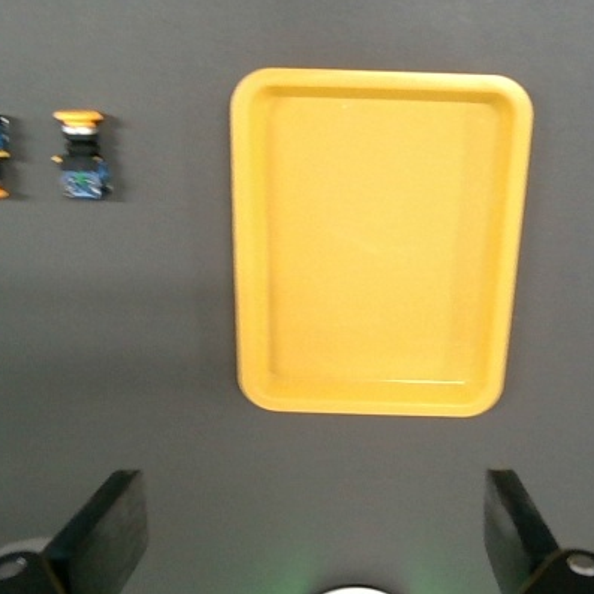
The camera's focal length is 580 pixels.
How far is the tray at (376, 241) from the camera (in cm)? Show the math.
Physical span: about 33.3 cm
Edge pixels: (370, 413), (383, 72)
Apparent span = sqrt((383 - 370)^2 + (413 - 72)^2) = 341 px
Distance = focal length * physical span / apparent span = 580 * 33.3 / 341 = 56.6 cm
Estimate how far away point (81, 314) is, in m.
0.605
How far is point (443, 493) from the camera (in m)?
0.658
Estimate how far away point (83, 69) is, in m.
0.535
